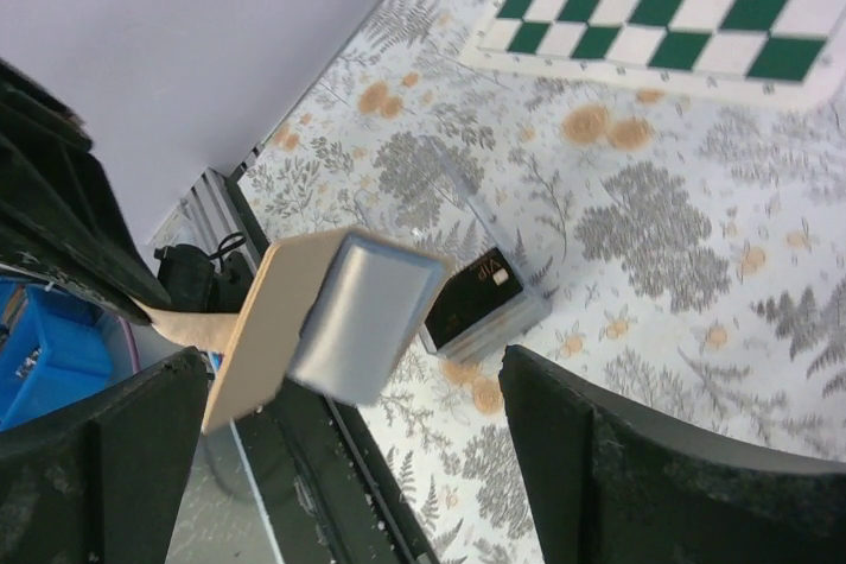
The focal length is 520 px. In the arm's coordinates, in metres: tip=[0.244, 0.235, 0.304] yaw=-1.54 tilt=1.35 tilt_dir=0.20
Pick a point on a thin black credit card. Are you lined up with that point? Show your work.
Thin black credit card: pixel (482, 287)
Going straight down, the gripper lands at: (611, 450)
Error right in the picture ≈ -0.062 m
Error up in the picture ≈ 0.127 m
Picture right, in the arm's axes = (cos(yaw), sin(yaw)) = (cos(-1.54), sin(-1.54)) = (0.031, -1.000)
Picture up, in the arm's axes = (-sin(yaw), cos(yaw)) = (1.000, 0.031)
Move = error right · picture right + error up · picture up = -0.062 · (0.031, -1.000) + 0.127 · (1.000, 0.031) = (0.125, 0.066) m
Target = tip + move = (0.244, 0.235) + (0.125, 0.066) = (0.369, 0.301) m
Length of the move = √(0.125² + 0.066²) = 0.141 m
Lined up (within 0.02 m)? 0.141 ≥ 0.02, so no
